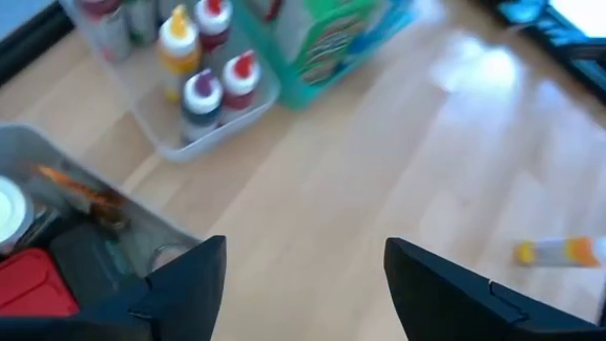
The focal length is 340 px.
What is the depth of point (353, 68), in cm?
42.7
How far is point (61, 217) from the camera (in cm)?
24.6
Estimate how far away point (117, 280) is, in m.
0.247
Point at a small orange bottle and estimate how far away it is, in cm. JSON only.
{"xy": [180, 52], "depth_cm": 27.8}
